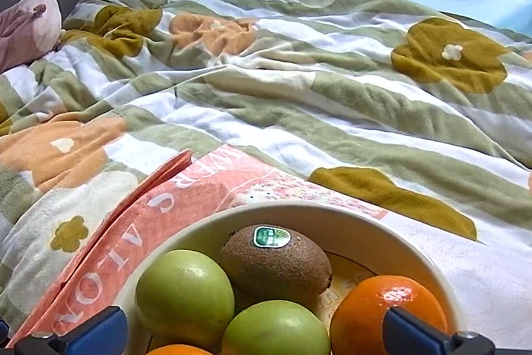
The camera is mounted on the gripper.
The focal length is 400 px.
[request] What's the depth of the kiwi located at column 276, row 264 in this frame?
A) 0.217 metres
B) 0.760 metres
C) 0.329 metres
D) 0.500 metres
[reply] A
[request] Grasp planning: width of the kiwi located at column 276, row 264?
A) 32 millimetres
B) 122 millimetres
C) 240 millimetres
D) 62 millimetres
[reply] D
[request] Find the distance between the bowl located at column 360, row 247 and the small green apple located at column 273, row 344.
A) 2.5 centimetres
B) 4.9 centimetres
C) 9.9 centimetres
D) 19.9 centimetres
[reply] C
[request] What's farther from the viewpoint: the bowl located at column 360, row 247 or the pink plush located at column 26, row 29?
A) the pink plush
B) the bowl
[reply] A
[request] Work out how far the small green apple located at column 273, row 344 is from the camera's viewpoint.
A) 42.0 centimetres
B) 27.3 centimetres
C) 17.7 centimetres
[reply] C
